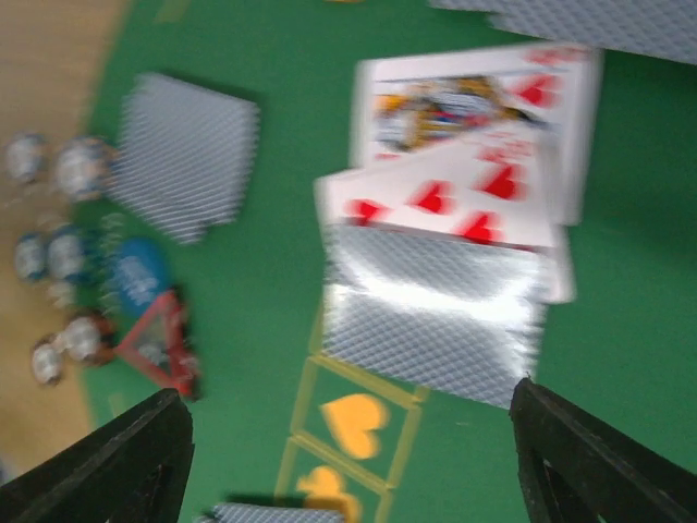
(1) Which is the more distant of the spot at pixel (466, 259) and the spot at pixel (66, 373)?
Solution: It would be the spot at pixel (66, 373).
(2) Is the spot at pixel (209, 254) more than 53 cm from where the picture was taken?
Solution: No.
(3) I'm trying to tell which is farther from the camera, the spot at pixel (176, 197) or the spot at pixel (517, 134).
Solution: The spot at pixel (176, 197) is further away.
(4) What's the distance between the spot at pixel (517, 134) and the spot at pixel (209, 254)? Measure in cm.
Solution: My estimate is 16.5 cm.
(5) Compared with the spot at pixel (680, 47), is the spot at pixel (496, 473) farther from the camera?
Solution: Yes.
(6) Estimate, in the real 3D scene, the distance from the spot at pixel (466, 259) to the spot at pixel (66, 373). Measure in cm.
Solution: roughly 31.6 cm
